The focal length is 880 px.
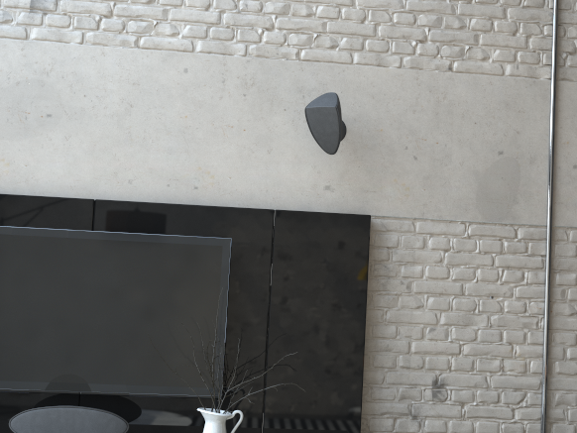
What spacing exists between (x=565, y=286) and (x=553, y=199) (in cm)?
46

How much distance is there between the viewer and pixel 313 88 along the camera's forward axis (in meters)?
4.52

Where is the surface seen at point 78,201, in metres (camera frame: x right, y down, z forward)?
(-1.01, -0.07, 4.35)

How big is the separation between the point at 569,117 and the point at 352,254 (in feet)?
4.55

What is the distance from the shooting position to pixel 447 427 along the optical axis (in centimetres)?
444

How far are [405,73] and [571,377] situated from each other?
180 centimetres

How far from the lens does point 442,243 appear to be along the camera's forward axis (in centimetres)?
449

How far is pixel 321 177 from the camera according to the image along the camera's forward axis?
4492mm

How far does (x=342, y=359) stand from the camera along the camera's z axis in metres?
4.34

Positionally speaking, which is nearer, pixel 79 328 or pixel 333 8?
pixel 79 328

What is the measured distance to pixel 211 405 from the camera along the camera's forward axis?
4306 mm

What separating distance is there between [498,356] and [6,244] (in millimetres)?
2486

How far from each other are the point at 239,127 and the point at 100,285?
1039mm

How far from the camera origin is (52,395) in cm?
428

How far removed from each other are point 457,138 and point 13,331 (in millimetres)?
2384

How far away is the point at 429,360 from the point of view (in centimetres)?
445

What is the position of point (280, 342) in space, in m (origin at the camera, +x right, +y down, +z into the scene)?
(-0.04, 0.62, 4.34)

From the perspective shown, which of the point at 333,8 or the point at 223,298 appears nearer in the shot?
the point at 223,298

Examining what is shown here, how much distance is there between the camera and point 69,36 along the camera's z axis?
4503 millimetres

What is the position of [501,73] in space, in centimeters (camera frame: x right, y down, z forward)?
(113, -76, 457)
